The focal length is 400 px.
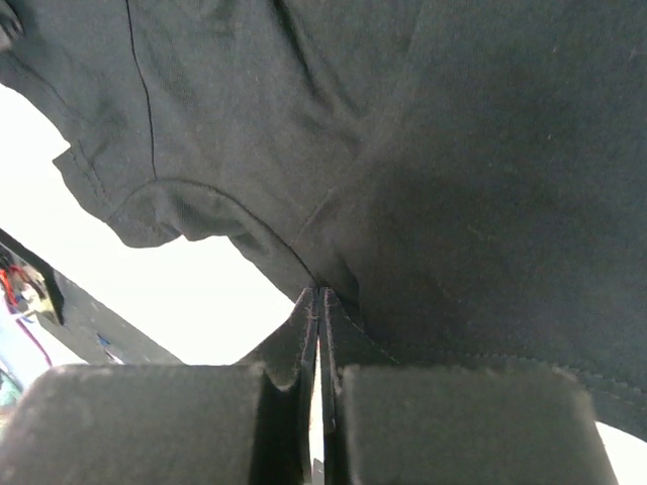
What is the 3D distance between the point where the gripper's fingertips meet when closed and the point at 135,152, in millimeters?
100

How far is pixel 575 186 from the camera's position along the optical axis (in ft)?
0.300

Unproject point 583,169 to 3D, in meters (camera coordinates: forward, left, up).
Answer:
(0.089, -0.059, 0.018)

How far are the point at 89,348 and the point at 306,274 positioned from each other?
286 millimetres

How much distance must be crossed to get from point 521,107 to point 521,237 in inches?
1.33

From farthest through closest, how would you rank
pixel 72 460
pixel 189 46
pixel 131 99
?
pixel 131 99
pixel 189 46
pixel 72 460

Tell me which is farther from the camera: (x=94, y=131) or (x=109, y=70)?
(x=94, y=131)

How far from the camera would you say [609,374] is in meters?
0.113

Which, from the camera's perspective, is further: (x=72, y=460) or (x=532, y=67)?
(x=532, y=67)

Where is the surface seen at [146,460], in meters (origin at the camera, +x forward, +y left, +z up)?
(0.030, 0.013, -0.016)

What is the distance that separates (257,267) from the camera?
0.163m

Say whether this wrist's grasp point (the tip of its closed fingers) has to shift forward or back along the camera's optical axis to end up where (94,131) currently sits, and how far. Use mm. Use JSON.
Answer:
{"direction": "forward", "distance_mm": 28}

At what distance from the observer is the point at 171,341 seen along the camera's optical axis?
0.810 ft

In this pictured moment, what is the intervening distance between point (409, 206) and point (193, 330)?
6.31 inches

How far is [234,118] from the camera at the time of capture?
0.430 feet

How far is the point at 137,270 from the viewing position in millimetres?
223

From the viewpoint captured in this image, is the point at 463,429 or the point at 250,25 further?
the point at 250,25

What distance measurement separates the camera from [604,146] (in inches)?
3.32

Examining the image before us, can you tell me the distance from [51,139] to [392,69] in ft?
0.622

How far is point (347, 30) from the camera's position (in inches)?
3.89

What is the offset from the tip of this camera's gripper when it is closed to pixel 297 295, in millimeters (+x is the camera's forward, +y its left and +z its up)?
(9, 9, 0)

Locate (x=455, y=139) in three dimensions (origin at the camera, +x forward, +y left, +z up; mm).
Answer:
(98, -33, 26)

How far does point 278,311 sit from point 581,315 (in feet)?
0.370

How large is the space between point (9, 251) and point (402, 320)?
0.329 m

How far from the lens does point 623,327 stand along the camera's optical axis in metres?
0.103

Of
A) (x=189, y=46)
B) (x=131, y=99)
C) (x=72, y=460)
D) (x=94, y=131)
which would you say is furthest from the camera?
(x=94, y=131)

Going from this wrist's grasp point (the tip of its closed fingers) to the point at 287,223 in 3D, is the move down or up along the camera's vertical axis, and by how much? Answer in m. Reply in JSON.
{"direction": "up", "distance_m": 0.027}
